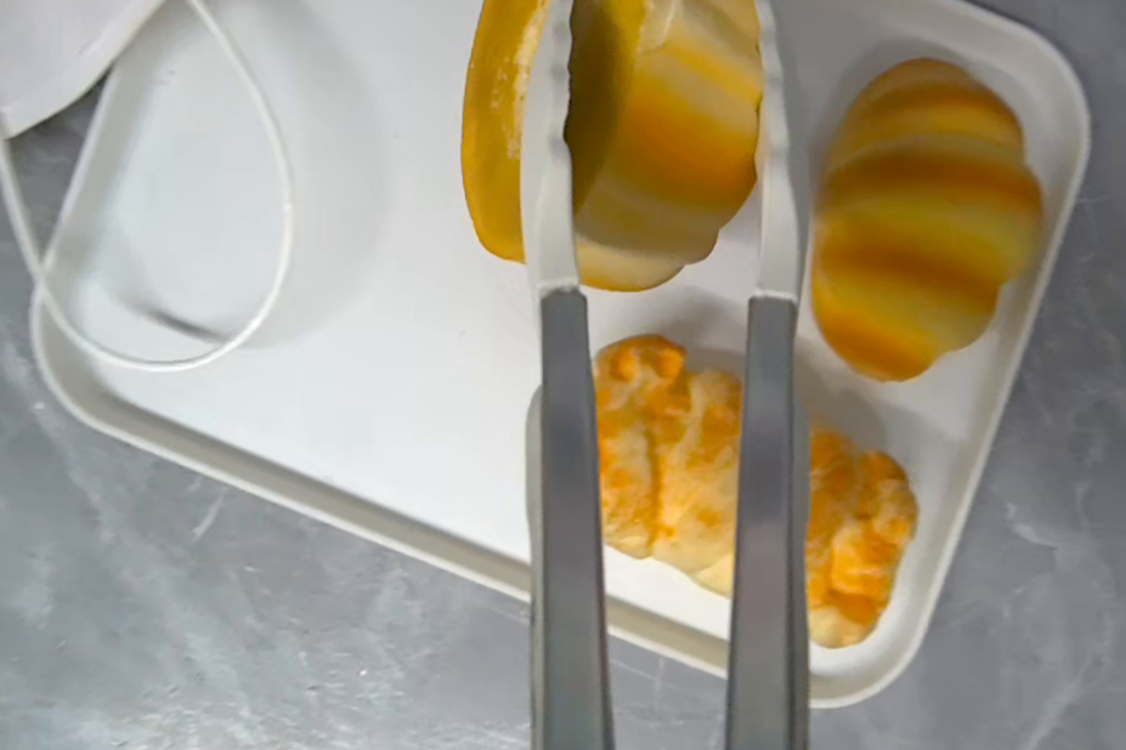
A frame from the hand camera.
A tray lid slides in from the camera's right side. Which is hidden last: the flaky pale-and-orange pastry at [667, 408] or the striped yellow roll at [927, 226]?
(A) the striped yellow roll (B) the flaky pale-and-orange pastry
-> (B)
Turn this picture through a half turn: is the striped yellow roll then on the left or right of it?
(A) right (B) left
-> (B)
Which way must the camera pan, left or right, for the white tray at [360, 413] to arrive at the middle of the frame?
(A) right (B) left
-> (B)
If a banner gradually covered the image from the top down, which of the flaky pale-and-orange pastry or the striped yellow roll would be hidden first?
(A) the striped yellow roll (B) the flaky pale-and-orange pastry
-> (A)
